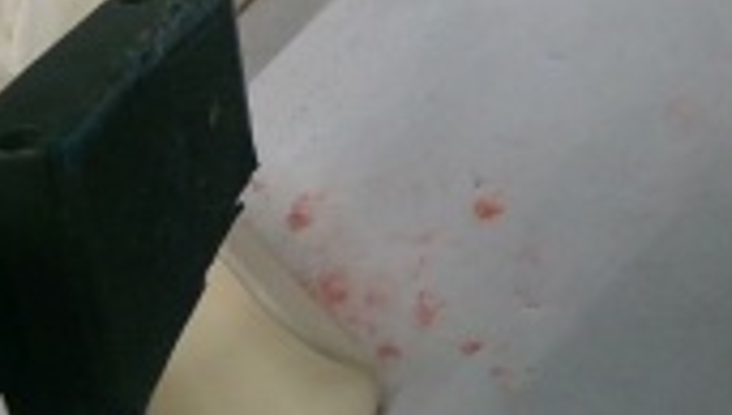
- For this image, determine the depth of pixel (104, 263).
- Estimated at 81 mm.
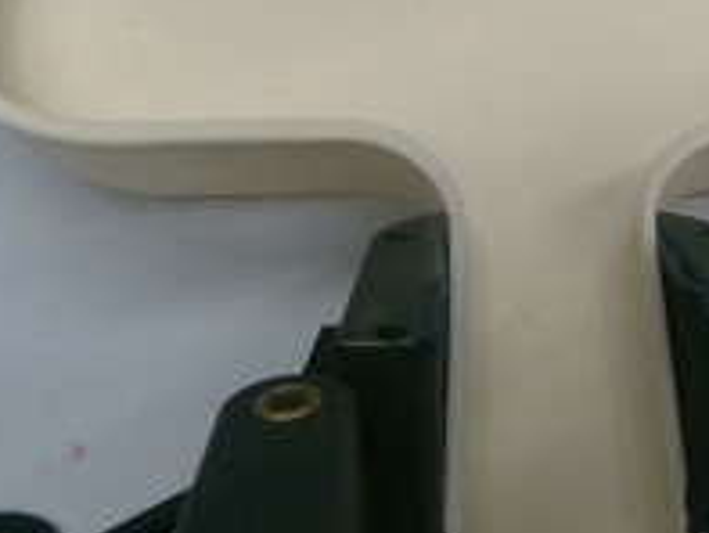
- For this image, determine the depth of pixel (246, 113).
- Estimated at 122 mm.
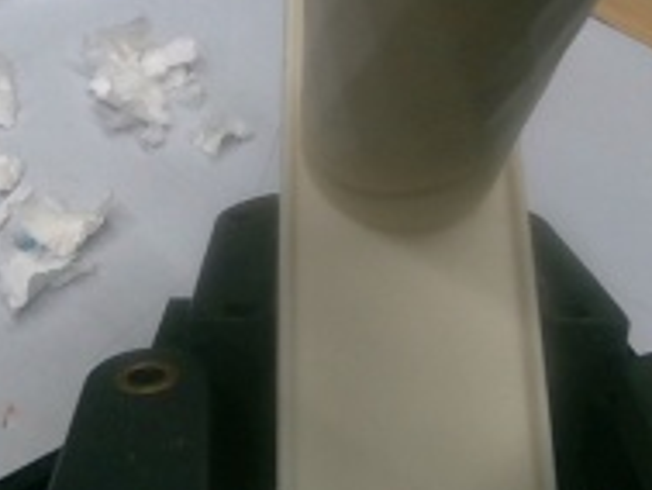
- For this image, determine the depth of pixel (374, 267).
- Estimated at 84 mm.
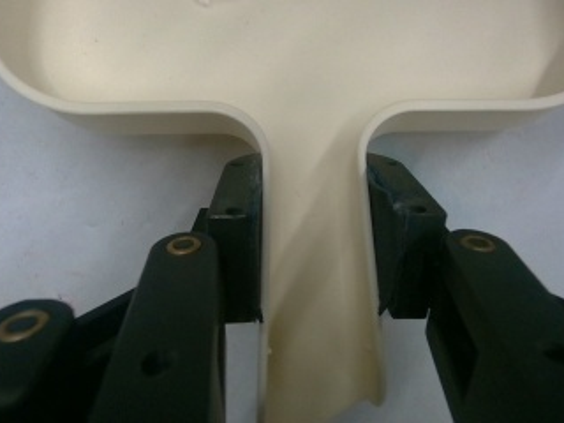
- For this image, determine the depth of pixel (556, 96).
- Estimated at 90 mm.
